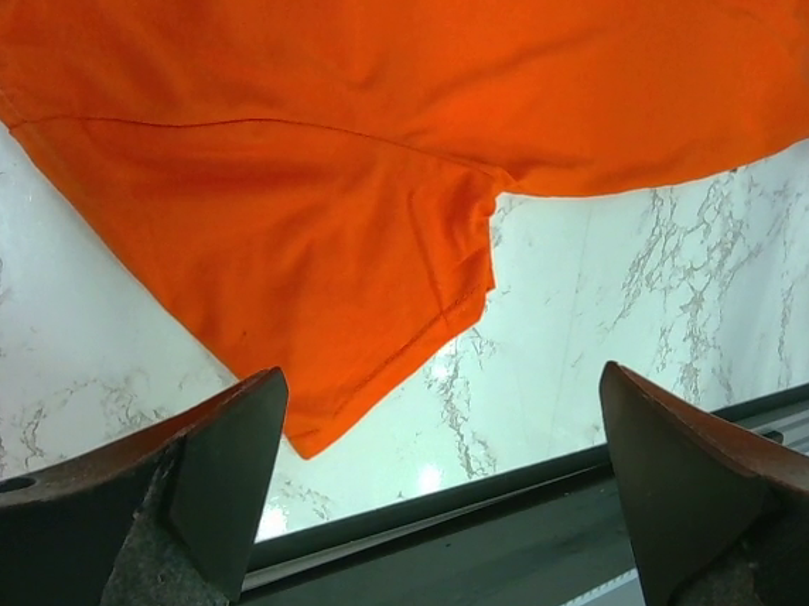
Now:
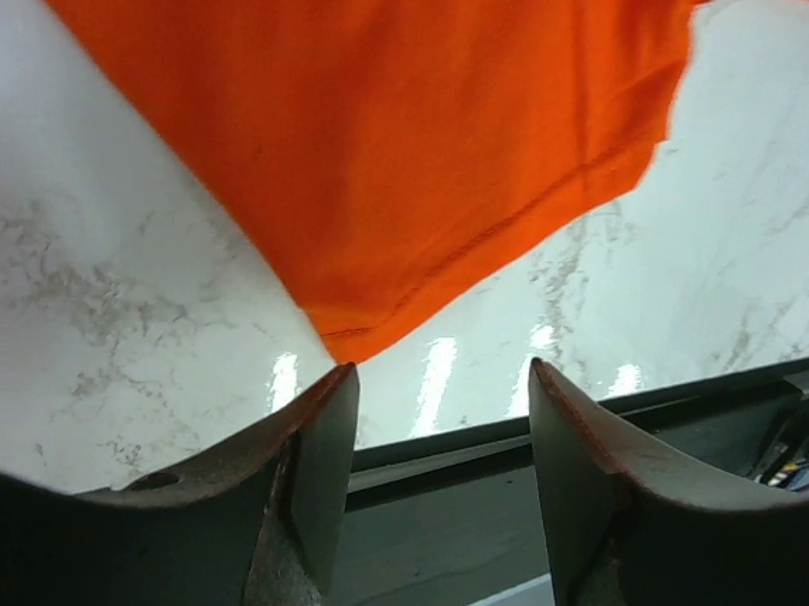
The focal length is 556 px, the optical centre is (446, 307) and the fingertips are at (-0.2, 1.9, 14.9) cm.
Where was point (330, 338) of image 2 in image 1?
[294, 439]
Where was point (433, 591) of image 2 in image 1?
out of view
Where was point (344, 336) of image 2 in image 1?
[303, 437]
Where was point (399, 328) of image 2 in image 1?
[339, 428]
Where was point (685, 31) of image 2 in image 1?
[485, 230]
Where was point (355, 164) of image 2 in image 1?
[299, 333]
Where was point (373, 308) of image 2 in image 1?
[319, 417]
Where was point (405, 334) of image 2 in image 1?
[344, 431]
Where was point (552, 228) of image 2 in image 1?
[431, 351]
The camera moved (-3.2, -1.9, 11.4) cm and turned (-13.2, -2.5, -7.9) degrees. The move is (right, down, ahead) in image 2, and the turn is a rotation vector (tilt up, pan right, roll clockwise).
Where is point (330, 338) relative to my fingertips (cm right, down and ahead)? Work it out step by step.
Same point in image 1: (294, 439)
Lens distortion: small
Without the rotation = (294, 439) rotated by (13.2, 2.5, 7.9) degrees = (316, 289)
Parallax in y = 289 - 338 = -49 px
Pixels from centre = 289 - 307 = -18 px
Depth = (focal length * move down - pixels from centre * move ahead) / parallax = (556 * (-1.9) - (-18) * 11.4) / (-49) = (-1056.4 - (-205.2)) / (-49) = -851.2 / (-49) = 17.4 cm
Right of the camera = (x - centre x) * depth / focal length = (330 - 446) * 17.4 / 556 = -3.6 cm
Down from the camera = (y - centre y) * depth / focal length = (338 - 307) * 17.4 / 556 = 1.0 cm
Offset = (right, down, depth) - fingertips = (-3.6, 1.0, 17.4) - (-0.2, 1.9, 14.9) = (-3.4, -0.9, 2.5) cm
Would the fingertips close on that exact spot? no
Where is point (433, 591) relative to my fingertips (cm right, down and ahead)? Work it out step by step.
Same point in image 1: out of view, so can't triangulate
Depth by eye: about 31.0 cm
Right of the camera: about -0.7 cm
Down from the camera: about 16.0 cm
Offset = (right, down, depth) - fingertips = (-0.7, 16.0, 31.0) - (-0.2, 1.9, 14.9) = (-0.5, 14.1, 16.1) cm
Would the fingertips close on that exact spot? no
